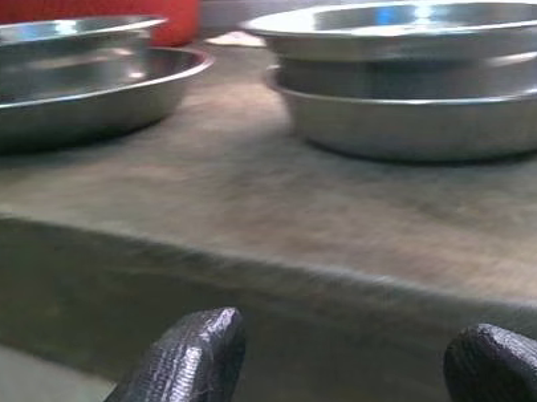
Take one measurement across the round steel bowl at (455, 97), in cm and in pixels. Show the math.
True size ≈ 3.6 cm
Edge pixels: (452, 64), (461, 159)
Apparent size = sqrt((461 - 452)^2 + (159 - 64)^2) = 95 px
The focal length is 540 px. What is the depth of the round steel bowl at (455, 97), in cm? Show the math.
Distance = focal length * true size / apparent size = 540 * 3.6 / 95 = 20.5 cm
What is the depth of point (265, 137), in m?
0.27
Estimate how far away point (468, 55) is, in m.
0.19
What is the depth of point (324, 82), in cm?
21.4
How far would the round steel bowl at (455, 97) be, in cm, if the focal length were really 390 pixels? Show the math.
Distance = focal length * true size / apparent size = 390 * 3.6 / 95 = 14.8 cm
